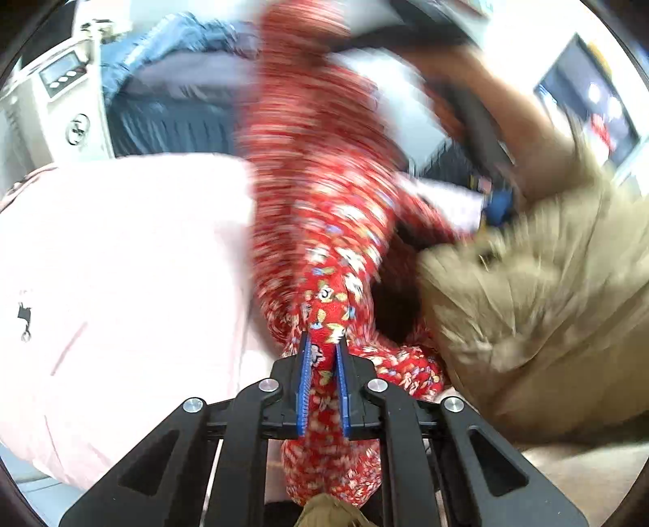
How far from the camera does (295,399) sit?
7.4cm

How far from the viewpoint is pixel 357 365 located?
0.092 m

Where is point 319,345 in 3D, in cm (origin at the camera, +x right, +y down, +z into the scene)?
(-0.2, 3.3, 11.5)

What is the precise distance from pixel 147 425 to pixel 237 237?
0.341 m

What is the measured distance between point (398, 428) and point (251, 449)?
0.039 metres

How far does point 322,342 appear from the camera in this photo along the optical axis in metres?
0.116

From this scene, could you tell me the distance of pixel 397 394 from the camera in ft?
0.237

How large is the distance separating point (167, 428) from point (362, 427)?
0.187 ft

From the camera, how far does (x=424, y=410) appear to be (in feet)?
0.220

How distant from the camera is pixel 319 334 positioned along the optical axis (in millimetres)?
118

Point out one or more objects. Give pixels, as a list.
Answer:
- pink polka-dot bed cover (122, 260)
- red floral garment (321, 227)
- white appliance (61, 106)

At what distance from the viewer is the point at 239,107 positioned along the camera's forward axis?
908 millimetres

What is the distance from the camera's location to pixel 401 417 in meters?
0.061

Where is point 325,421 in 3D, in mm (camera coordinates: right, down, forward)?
(0, 73, 111)
